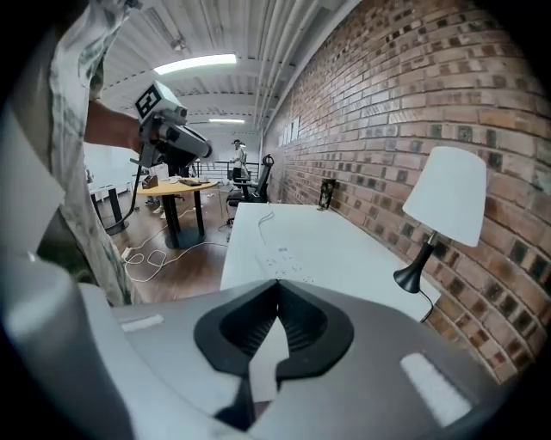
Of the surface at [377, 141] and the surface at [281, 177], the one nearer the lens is the surface at [377, 141].
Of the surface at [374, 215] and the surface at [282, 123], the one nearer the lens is the surface at [374, 215].
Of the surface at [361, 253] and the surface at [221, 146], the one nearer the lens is the surface at [361, 253].
